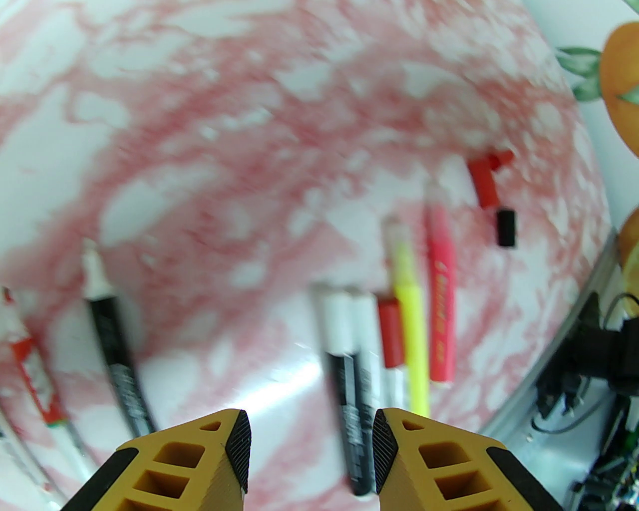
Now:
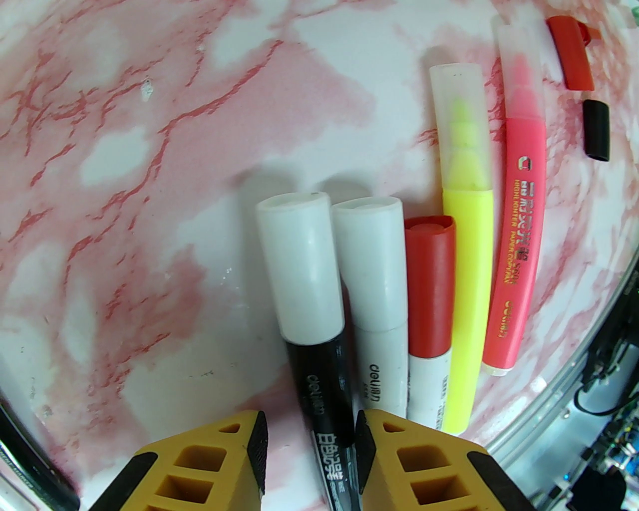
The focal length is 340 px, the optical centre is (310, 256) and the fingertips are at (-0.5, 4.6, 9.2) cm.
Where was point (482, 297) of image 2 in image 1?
[420, 338]
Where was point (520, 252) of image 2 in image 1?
[443, 315]
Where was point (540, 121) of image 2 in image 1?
[450, 242]
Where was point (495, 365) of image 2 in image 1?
[438, 380]
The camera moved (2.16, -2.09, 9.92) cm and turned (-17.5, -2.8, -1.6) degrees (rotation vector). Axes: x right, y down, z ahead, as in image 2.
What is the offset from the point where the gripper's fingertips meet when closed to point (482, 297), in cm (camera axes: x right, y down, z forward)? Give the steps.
Same point in image 1: (420, 338)
Lens distortion: small
Without the rotation = (420, 338) rotated by (17.5, 2.8, 1.6) degrees = (435, 236)
Parallax in y = 236 - 297 = -61 px
Pixels from centre = 236 - 256 = -20 px
Depth = (focal length · move down - pixels from centre · move ahead) / parallax = (340 · (-2.09) - (-20) · 9.92) / (-61) = (-710.6 - (-198.4)) / (-61) = -512.2 / (-61) = 8.4 cm
Right of the camera ≈ 4.8 cm
Down from the camera ≈ 1.1 cm
Offset = (right, down, depth) - fingertips = (4.8, 1.1, 8.4) - (-0.5, 4.6, 9.2) = (5.3, -3.5, -0.8) cm
Between the fingers? no
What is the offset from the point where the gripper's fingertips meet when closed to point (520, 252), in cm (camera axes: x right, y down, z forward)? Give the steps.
Same point in image 1: (443, 315)
Lens distortion: too large to triangulate
Depth by eye ≈ 9.9 cm
Right of the camera ≈ 7.2 cm
Down from the camera ≈ -0.2 cm
Offset = (right, down, depth) - fingertips = (7.2, -0.2, 9.9) - (-0.5, 4.6, 9.2) = (7.7, -4.8, 0.7) cm
Between the fingers? no
